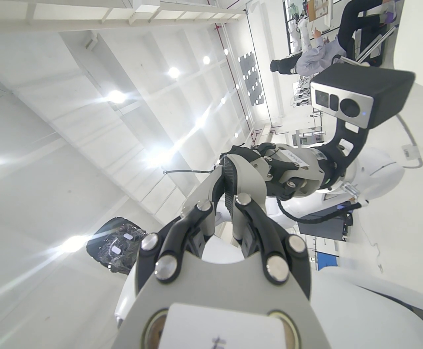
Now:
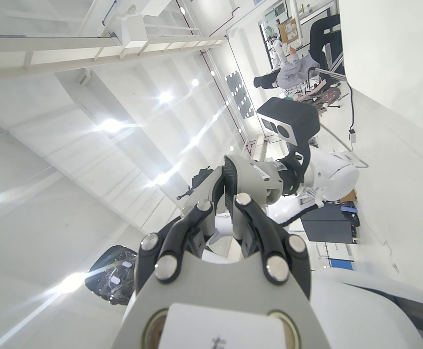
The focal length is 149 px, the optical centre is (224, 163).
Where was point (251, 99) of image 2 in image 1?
[263, 85]
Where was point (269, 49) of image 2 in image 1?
[290, 30]
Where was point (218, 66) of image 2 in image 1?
[232, 44]
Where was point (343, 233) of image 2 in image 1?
[334, 230]
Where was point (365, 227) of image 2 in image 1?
[357, 227]
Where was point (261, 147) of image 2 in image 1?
[267, 137]
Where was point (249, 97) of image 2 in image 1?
[261, 83]
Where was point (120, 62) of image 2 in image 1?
[129, 28]
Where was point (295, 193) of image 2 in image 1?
[329, 187]
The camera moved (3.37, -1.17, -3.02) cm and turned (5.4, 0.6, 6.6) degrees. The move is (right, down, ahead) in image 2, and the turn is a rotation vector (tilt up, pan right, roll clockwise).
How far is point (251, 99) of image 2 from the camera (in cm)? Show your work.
Same point in image 1: (263, 85)
Lens distortion: small
Corrected for the turn = (263, 85) rotated by (-5.4, -0.6, -6.6) degrees = (252, 99)
Shift in x = 252 − 251 = 1 px, too small to triangulate
Depth ≈ 690.3 cm
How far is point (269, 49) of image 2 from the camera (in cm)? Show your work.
Same point in image 1: (290, 30)
Lens distortion: small
Corrected for the turn = (290, 30) rotated by (-5.4, -0.6, -6.6) degrees = (270, 48)
Shift in x = 270 − 269 = 1 px, too small to triangulate
Depth ≈ 565.4 cm
